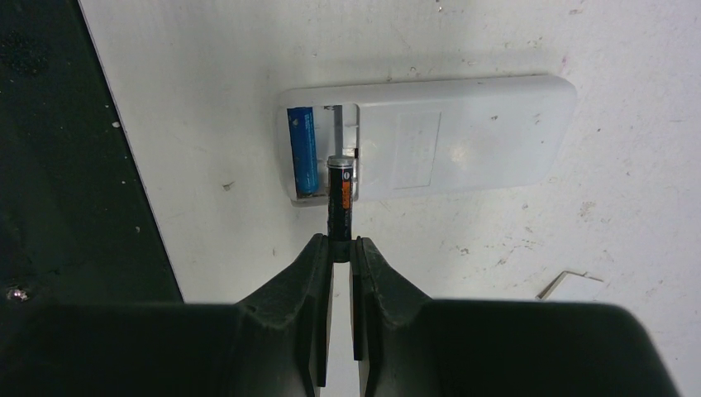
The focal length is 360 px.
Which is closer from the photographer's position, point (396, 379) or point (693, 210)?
point (396, 379)

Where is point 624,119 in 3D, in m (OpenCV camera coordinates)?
(0.147, -0.042, 0.188)

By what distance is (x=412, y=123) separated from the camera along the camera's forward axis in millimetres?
149

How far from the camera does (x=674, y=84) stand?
18.0 cm

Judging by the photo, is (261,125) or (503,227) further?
(503,227)

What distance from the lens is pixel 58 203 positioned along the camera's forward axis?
0.163 metres

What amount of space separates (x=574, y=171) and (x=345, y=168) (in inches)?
5.92

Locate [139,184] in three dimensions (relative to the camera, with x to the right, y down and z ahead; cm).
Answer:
(-9.7, -0.6, 16.5)

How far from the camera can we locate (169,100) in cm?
14.5

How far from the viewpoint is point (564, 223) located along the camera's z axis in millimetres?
232

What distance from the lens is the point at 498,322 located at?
33mm

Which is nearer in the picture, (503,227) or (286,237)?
(286,237)

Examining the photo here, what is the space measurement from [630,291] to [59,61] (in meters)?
0.405

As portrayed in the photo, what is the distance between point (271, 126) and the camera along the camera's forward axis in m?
0.159

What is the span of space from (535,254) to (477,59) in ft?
0.500

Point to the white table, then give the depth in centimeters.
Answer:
(496, 281), 25.7 centimeters

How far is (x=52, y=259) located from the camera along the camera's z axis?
0.181m

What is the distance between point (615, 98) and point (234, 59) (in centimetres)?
18.4
